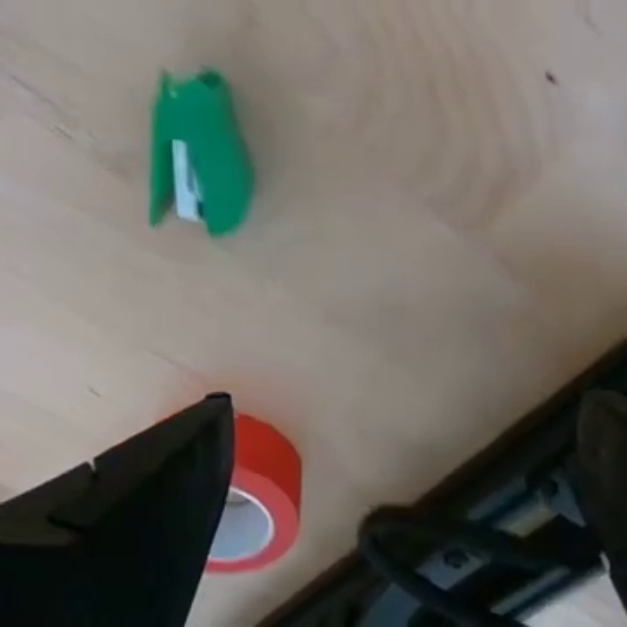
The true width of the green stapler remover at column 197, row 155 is 2.4cm.
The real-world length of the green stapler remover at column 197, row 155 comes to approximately 3.6cm.
